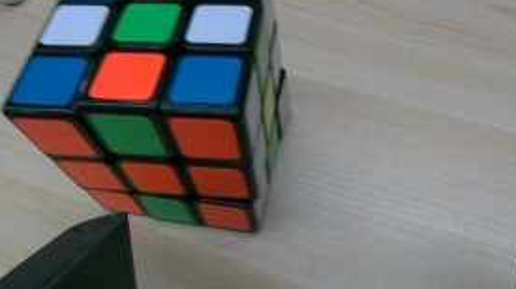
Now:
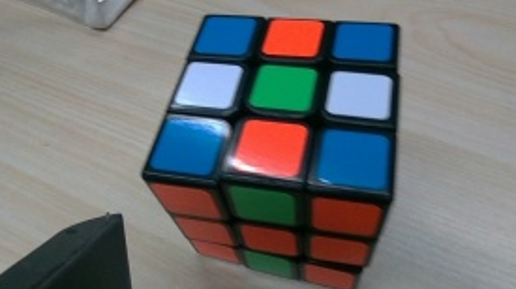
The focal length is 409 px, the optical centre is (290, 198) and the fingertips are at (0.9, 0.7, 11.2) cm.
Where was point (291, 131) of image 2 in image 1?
[149, 60]
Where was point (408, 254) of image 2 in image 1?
[308, 194]
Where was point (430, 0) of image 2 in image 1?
out of view
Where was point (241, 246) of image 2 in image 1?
[133, 191]
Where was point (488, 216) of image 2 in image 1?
[387, 154]
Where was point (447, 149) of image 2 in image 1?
[350, 95]
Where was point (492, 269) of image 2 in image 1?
[389, 201]
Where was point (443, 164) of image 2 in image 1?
[346, 109]
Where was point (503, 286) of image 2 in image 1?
[399, 216]
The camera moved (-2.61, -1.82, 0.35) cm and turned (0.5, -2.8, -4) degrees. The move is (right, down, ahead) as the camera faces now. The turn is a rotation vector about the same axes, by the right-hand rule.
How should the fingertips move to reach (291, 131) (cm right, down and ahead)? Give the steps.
Same point in image 1: (149, 60)
Lens distortion: small
Without the rotation = (149, 60) rotated by (-0.5, 2.8, 4) degrees = (181, 57)
Disparity in x = 181 - 291 = -110 px
Pixels from centre = 181 - 290 = -109 px
Depth = (focal length * move right - pixels from centre * move ahead) / disparity = (409 * (-2.61) - (-109) * 0.35) / (-110) = (-1067.49 - (-38.15)) / (-110) = -1029.34 / (-110) = 9.4 cm
Right of the camera = (x - centre x) * depth / focal length = (291 - 290) * 9.4 / 409 = 0.0 cm
Down from the camera = (y - centre y) * depth / focal length = (131 - 198) * 9.4 / 409 = -1.5 cm
Offset = (right, down, depth) - fingertips = (0.0, -1.5, 9.4) - (0.9, 0.7, 11.2) = (-0.9, -2.2, -1.8) cm
Between the fingers? no
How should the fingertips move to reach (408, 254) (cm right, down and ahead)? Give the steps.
Same point in image 1: (308, 194)
Lens distortion: small
Without the rotation = (308, 194) rotated by (-0.5, 2.8, 4) degrees = (328, 200)
Disparity in x = 328 - 408 = -80 px
Pixels from centre = 328 - 290 = 38 px
Depth = (focal length * move right - pixels from centre * move ahead) / disparity = (409 * (-2.61) - 38 * 0.35) / (-80) = (-1067.49 - 13.3) / (-80) = -1080.79 / (-80) = 13.5 cm
Right of the camera = (x - centre x) * depth / focal length = (408 - 290) * 13.5 / 409 = 3.9 cm
Down from the camera = (y - centre y) * depth / focal length = (254 - 198) * 13.5 / 409 = 1.8 cm
Offset = (right, down, depth) - fingertips = (3.9, 1.8, 13.5) - (0.9, 0.7, 11.2) = (3.0, 1.1, 2.3) cm
Between the fingers? no
